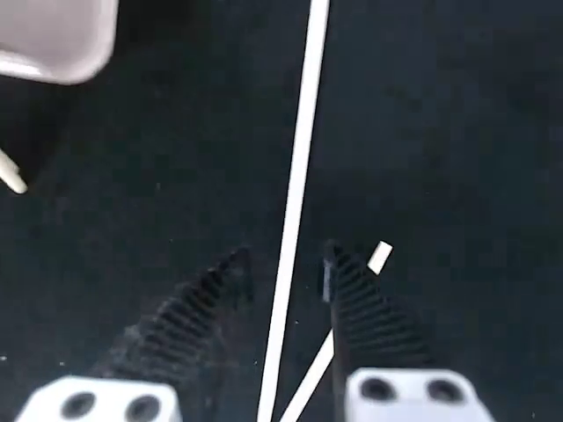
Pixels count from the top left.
the surface at (296, 79) distance to camera (cm)	16
the surface at (457, 107) camera distance (cm)	17
farthest of the surface at (362, 220) and the surface at (449, 376)	surface at (362, 220)
the surface at (362, 220) to the surface at (220, 239) dist (cm)	6
the surface at (220, 239) range from camera (cm)	16
Distance (the surface at (449, 376), the surface at (296, 79)) (cm)	12
the surface at (331, 147) depth estimate (cm)	16
